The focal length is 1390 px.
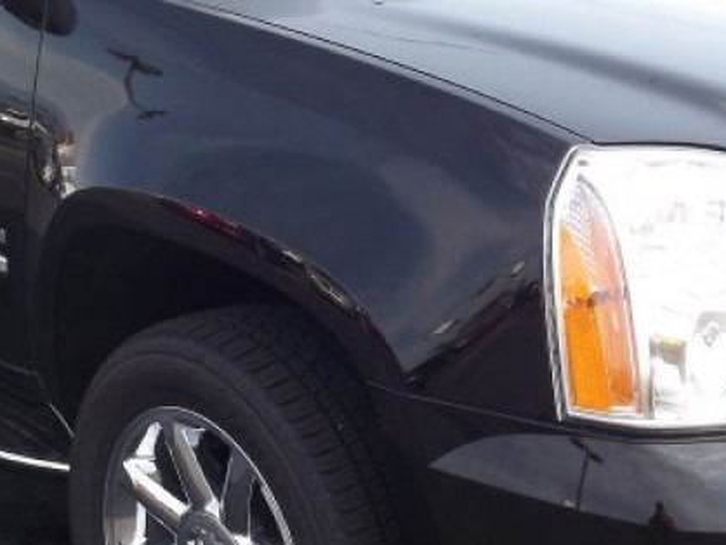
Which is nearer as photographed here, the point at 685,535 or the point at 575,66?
the point at 685,535

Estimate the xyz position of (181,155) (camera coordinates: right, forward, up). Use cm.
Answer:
(-31, 234, 20)

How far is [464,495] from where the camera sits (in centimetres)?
195

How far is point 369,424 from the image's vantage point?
2115mm

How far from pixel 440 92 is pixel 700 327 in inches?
20.6

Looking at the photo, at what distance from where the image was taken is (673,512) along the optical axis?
181 centimetres

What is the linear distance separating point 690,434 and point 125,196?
1.09 metres

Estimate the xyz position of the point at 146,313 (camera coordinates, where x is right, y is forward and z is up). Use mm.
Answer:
(-423, 2729, -79)

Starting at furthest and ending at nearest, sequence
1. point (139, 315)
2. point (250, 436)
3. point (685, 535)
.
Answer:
point (139, 315) → point (250, 436) → point (685, 535)

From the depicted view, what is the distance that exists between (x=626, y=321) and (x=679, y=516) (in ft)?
0.89

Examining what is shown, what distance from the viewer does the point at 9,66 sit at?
2.76 metres

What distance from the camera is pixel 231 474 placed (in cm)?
234

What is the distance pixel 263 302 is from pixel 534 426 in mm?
675

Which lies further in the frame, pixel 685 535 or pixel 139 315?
pixel 139 315

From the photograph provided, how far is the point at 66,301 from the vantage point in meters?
2.74

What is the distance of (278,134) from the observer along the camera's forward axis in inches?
87.2

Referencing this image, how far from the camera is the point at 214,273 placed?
2.50 m

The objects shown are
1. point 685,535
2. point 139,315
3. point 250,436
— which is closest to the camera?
point 685,535

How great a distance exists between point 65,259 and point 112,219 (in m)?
0.22

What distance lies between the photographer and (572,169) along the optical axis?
1.94 metres

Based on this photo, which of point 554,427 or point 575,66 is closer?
point 554,427

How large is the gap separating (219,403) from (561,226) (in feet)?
2.15

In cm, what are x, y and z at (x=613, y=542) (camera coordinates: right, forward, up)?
(33, 183, -35)
